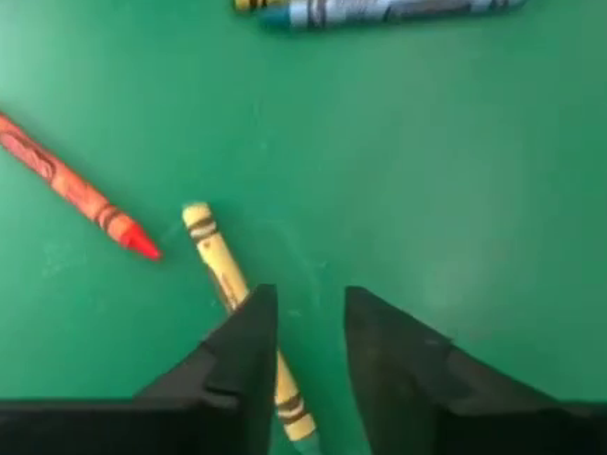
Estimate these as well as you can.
[request] Tell me the distance from the viewpoint to point 498,235. A rough figure will do.
[reply] 15 cm
[request] Range to the red crayon at pixel 56,180? A rough figure will do.
[reply] 15 cm
[request] Find the depth of the yellow crayon at pixel 218,257. A rough figure will do.
[reply] 14 cm
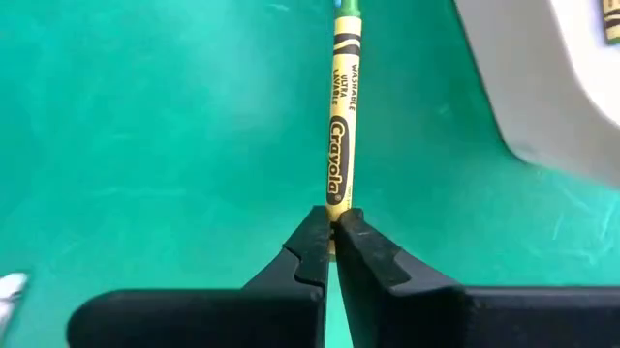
[request] Tell me the distance from the viewpoint to the yellow crayon at pixel 339,134. A rough figure will do.
[reply] 10 cm
[request] Range to point 31,239? A rough figure will do.
[reply] 16 cm
[request] Find the depth of point 232,71. A rough figure will do.
[reply] 14 cm
